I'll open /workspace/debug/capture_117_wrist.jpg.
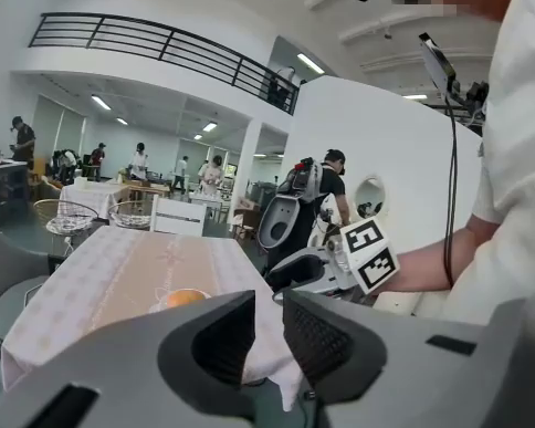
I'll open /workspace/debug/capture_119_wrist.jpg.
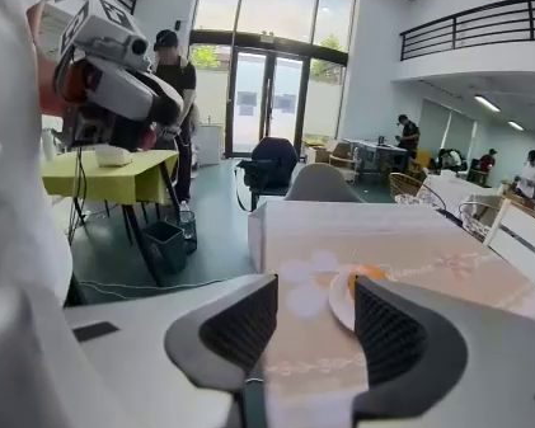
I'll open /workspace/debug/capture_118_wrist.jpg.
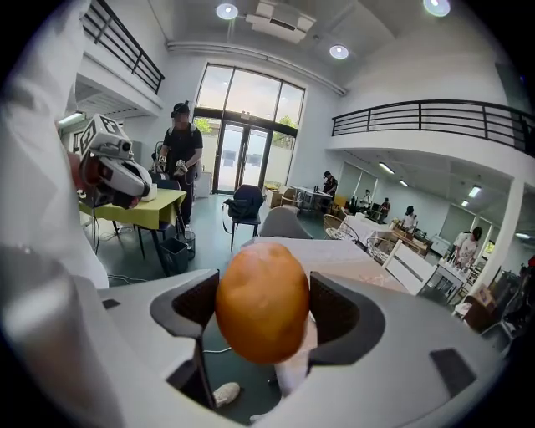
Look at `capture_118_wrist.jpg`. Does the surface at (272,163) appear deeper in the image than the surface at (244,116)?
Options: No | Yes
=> Yes
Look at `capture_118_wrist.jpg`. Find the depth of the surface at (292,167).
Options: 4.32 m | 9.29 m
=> 4.32 m
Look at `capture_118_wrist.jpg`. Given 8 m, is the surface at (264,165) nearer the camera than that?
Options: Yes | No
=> Yes
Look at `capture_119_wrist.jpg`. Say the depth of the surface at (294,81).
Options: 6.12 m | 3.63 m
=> 3.63 m
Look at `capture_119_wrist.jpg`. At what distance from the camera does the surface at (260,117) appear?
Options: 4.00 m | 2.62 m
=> 4.00 m
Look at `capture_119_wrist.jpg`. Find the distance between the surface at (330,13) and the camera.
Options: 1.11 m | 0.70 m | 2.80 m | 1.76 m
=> 2.80 m
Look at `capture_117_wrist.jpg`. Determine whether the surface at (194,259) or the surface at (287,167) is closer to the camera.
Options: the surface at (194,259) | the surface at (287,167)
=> the surface at (194,259)
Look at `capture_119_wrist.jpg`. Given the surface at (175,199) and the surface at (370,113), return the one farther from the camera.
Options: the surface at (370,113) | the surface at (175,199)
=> the surface at (370,113)
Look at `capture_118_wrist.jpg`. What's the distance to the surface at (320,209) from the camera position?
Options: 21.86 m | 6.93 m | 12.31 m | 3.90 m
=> 3.90 m
